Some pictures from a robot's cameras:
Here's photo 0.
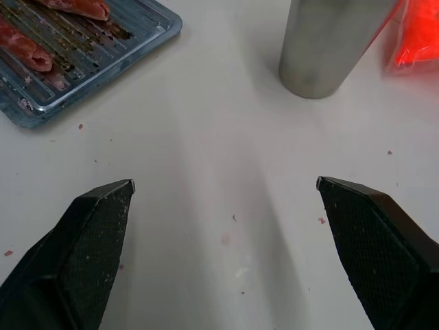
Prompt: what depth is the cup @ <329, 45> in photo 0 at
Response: Approximately 6.3 inches.

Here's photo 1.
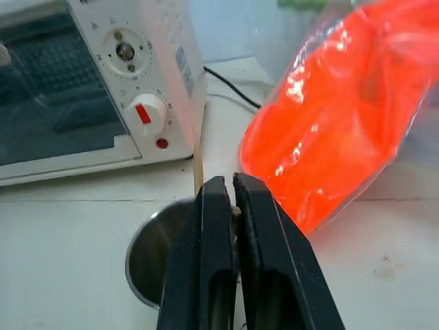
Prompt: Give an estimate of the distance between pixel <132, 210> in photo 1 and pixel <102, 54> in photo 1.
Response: Approximately 6.4 inches.

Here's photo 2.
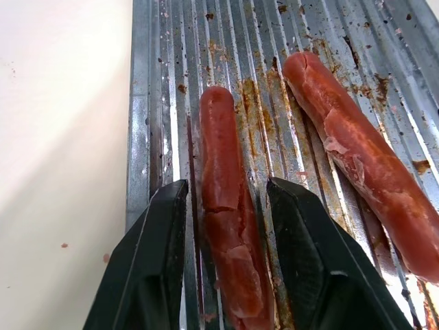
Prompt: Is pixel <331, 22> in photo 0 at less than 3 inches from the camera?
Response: No.

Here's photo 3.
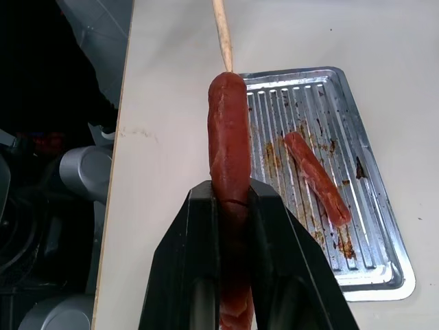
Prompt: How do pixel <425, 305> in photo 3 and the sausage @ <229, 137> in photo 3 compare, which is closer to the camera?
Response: The sausage @ <229, 137> in photo 3.

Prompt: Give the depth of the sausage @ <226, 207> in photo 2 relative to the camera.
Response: Approximately 3.5 inches.

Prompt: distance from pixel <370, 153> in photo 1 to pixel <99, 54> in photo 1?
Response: Approximately 9.2 inches.

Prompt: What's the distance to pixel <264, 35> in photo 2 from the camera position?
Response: Approximately 5.4 inches.

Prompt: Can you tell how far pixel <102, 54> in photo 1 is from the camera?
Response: Approximately 9.5 inches.

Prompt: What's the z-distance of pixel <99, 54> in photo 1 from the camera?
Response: Approximately 9.5 inches.

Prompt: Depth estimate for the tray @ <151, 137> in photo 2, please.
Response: Approximately 4.5 inches.

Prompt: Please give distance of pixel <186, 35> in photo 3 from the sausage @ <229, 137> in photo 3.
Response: Approximately 12.4 inches.

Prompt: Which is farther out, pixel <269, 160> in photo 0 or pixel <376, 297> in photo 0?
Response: Pixel <269, 160> in photo 0.

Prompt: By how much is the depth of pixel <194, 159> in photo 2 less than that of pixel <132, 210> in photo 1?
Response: 7.6 inches.

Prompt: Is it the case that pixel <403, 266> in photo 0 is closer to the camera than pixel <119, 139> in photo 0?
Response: Yes.

